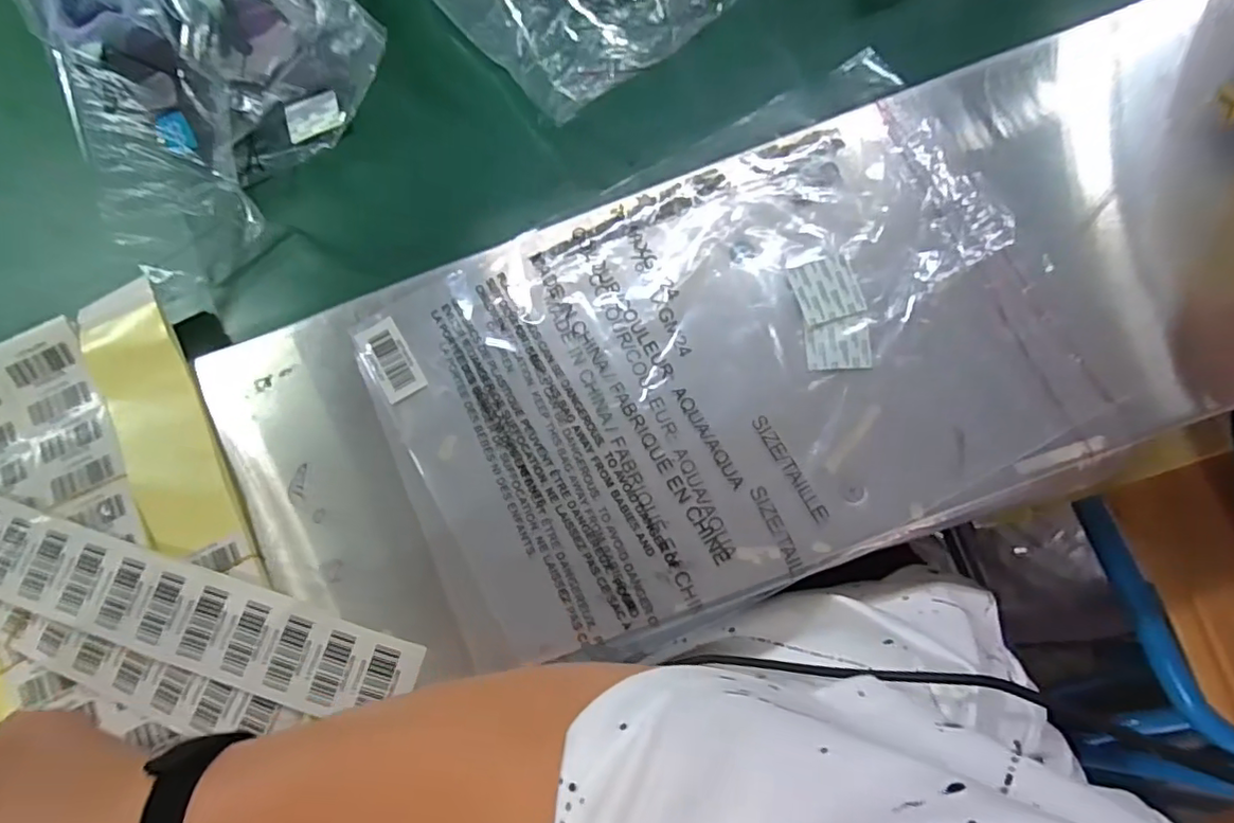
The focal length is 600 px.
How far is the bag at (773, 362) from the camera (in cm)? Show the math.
Endpoints: (415, 496), (1047, 257)
True span ≈ 38.3 cm
Span in the image = √((1047 - 415)² + (496 - 257)²) = 676 px
Distance = focal length · true span / span in the image = 600 · 38.3 / 676 = 34.0 cm
